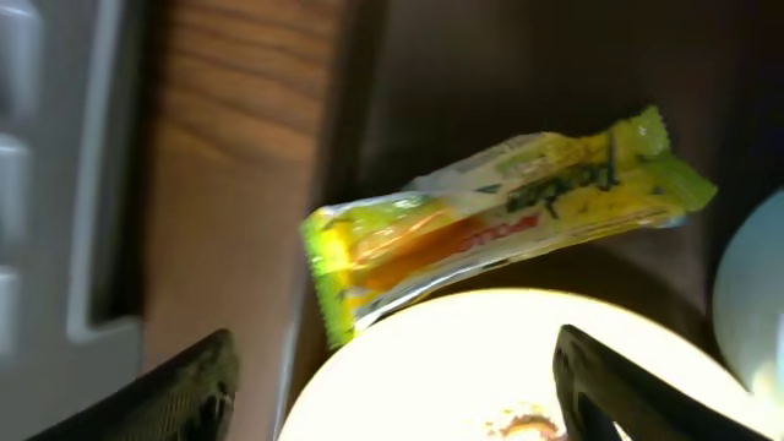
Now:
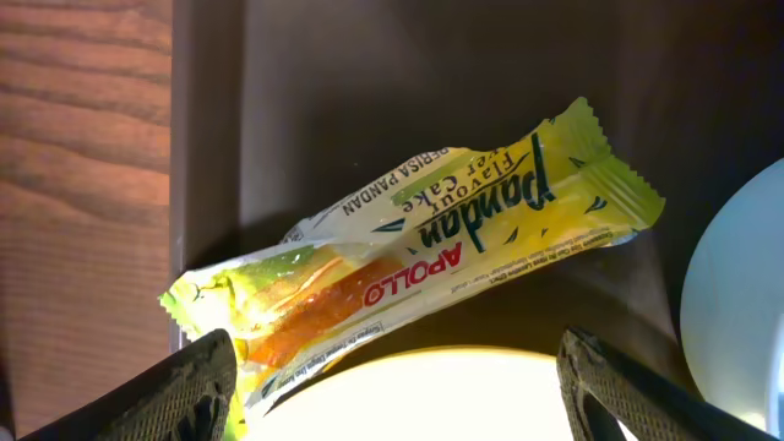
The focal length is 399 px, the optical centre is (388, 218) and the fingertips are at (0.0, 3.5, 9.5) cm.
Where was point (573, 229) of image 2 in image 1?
[635, 207]
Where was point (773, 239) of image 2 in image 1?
out of view
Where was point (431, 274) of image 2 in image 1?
[512, 233]
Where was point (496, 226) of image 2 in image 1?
[570, 200]
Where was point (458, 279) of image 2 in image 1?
[534, 239]
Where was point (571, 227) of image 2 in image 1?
[633, 205]
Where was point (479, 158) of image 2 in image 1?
[566, 143]
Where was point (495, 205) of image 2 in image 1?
[571, 184]
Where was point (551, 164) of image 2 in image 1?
[621, 158]
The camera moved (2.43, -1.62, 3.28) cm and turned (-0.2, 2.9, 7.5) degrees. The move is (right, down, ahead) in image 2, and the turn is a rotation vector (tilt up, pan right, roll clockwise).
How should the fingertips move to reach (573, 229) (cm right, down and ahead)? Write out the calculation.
Same point in image 1: (635, 207)
Lens distortion: small
Corrected for the turn = (635, 207) rotated by (0.2, -2.9, -7.5) degrees = (605, 176)
Parallax in y = 176 - 229 = -53 px
Pixels from centre = 176 - 218 = -42 px
Depth = (focal length * move down - pixels from centre * move ahead) / parallax = (399 * (-1.62) - (-42) * 3.28) / (-53) = (-646.38 - (-137.76)) / (-53) = -508.62 / (-53) = 9.6 cm
Right of the camera = (x - centre x) * depth / focal length = (573 - 388) * 9.6 / 399 = 4.5 cm
Down from the camera = (y - centre y) * depth / focal length = (229 - 218) * 9.6 / 399 = 0.3 cm
Offset = (right, down, depth) - fingertips = (4.5, 0.3, 9.6) - (0.0, 3.5, 9.5) = (4.5, -3.2, 0.1) cm
Between the fingers? no
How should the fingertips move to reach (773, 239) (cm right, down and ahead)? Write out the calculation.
Same point in image 1: out of view, so can't triangulate
Depth by eye: about 8.2 cm
Right of the camera = (x - centre x) * depth / focal length = (773 - 388) * 8.2 / 399 = 7.9 cm
Down from the camera = (y - centre y) * depth / focal length = (239 - 218) * 8.2 / 399 = 0.4 cm
Offset = (right, down, depth) - fingertips = (7.9, 0.4, 8.2) - (0.0, 3.5, 9.5) = (7.9, -3.1, -1.3) cm
Between the fingers? no
